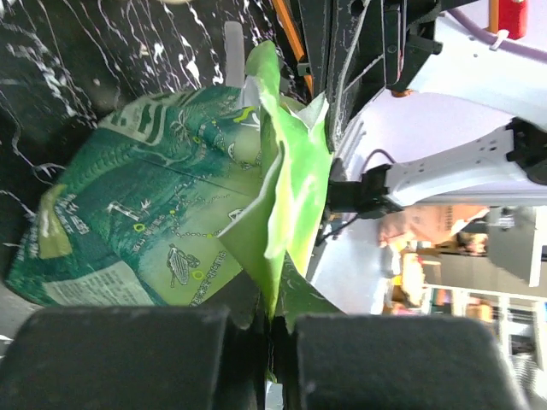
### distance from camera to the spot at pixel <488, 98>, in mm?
340 mm

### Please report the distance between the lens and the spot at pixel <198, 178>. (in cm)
19.5 cm

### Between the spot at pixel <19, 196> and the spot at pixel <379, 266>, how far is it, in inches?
37.5 in

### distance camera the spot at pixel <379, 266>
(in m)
1.023 m

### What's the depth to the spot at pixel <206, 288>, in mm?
163 mm

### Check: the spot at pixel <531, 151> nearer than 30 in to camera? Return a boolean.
true

